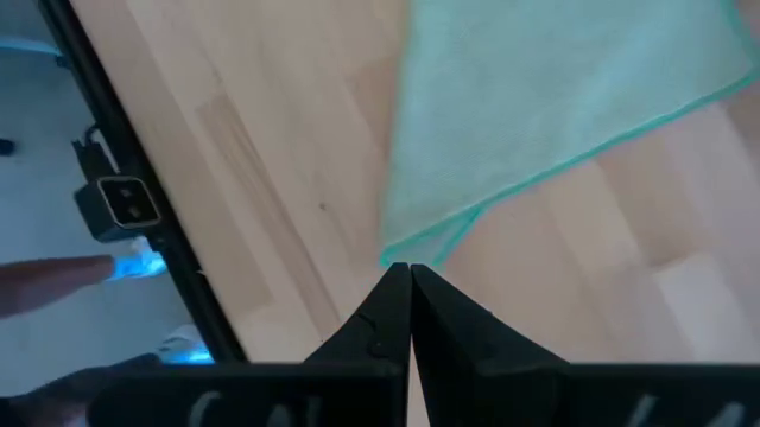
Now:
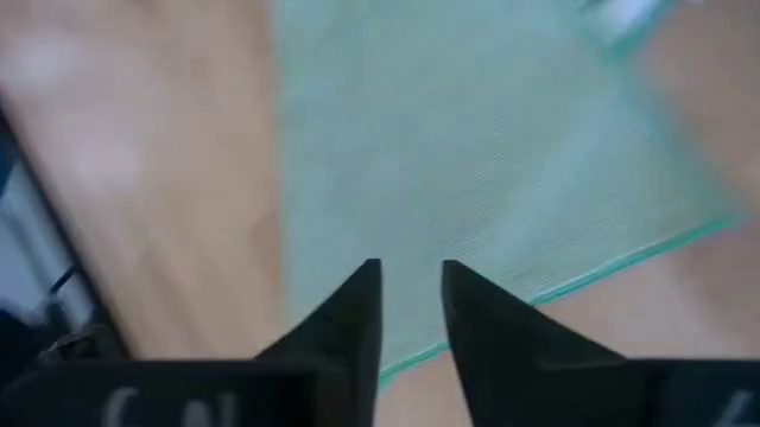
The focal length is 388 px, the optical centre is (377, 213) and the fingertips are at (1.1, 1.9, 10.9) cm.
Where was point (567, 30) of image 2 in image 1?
out of view
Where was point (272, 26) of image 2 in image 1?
out of view
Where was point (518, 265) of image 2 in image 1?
[609, 105]
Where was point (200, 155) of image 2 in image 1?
out of view
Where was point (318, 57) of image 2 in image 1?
out of view
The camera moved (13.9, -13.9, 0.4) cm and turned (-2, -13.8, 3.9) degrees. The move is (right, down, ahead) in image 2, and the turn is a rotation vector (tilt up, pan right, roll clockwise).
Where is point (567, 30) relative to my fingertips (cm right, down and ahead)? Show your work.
In image 1: out of view, so can't triangulate
Depth by eye ≈ 20.5 cm
Right of the camera = (x − centre x) × depth / focal length = (567 − 377) × 20.5 / 388 = 10.0 cm
Down from the camera = (y − centre y) × depth / focal length = (30 − 213) × 20.5 / 388 = -9.7 cm
Offset = (right, down, depth) − fingertips = (10.0, -9.7, 20.5) − (1.1, 1.9, 10.9) = (8.9, -11.6, 9.6) cm
Between the fingers? no
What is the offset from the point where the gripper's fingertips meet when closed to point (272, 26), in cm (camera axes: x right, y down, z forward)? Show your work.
In image 1: out of view, so can't triangulate
Depth by eye ≈ 26.9 cm
Right of the camera ≈ -7.4 cm
Down from the camera ≈ -13.1 cm
Offset = (right, down, depth) − fingertips = (-7.4, -13.1, 26.9) − (1.1, 1.9, 10.9) = (-8.5, -15.0, 16.0) cm
Between the fingers? no
